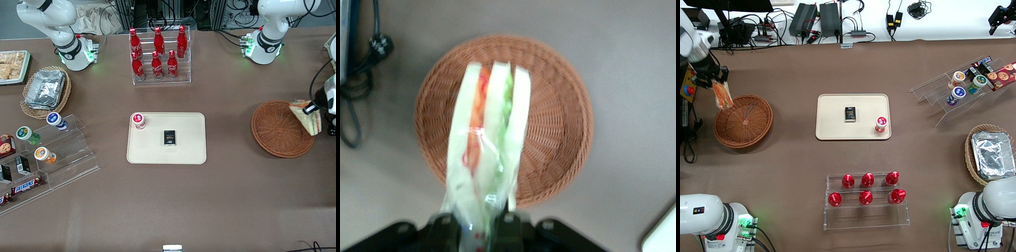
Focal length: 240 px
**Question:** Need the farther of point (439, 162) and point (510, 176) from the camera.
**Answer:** Point (439, 162)

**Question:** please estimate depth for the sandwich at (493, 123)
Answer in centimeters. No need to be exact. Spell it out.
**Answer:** Thirteen centimetres

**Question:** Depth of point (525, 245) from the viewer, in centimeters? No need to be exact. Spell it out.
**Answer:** Eleven centimetres

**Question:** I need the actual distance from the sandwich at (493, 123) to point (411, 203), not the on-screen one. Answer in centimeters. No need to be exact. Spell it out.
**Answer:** Forty-six centimetres

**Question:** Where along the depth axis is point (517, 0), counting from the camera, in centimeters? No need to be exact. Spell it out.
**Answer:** Thirty-nine centimetres

